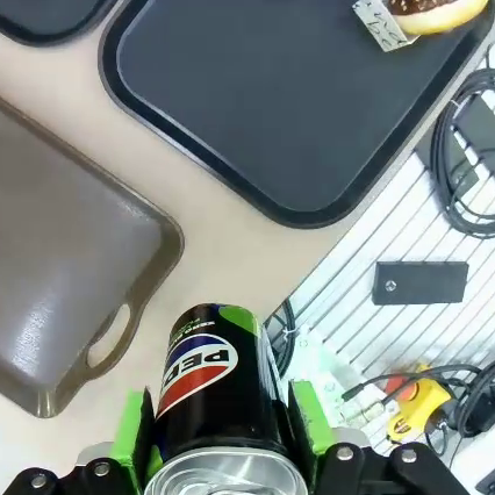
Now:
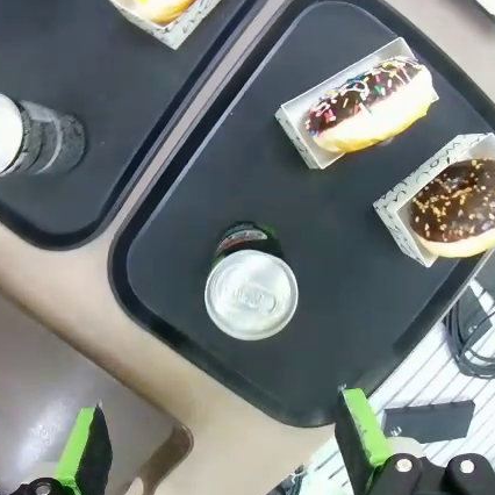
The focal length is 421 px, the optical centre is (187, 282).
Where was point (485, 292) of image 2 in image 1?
[469, 145]
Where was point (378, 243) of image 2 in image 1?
[362, 41]
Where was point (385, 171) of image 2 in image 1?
out of view
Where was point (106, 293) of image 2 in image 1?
[97, 88]
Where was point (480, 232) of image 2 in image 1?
[453, 0]
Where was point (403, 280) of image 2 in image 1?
[390, 79]
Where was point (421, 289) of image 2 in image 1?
[407, 90]
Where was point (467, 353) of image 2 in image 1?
[458, 205]
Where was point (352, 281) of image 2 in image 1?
[340, 74]
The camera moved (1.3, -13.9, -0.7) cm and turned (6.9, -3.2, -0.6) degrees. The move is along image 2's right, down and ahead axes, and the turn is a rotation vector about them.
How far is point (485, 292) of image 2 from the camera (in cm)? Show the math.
Same point in image 1: (469, 145)
Lens distortion: too large to triangulate
Depth by eye ≈ 45.1 cm
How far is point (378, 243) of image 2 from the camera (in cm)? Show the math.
Same point in image 1: (362, 41)
Lens distortion: too large to triangulate
Depth by eye ≈ 32.4 cm
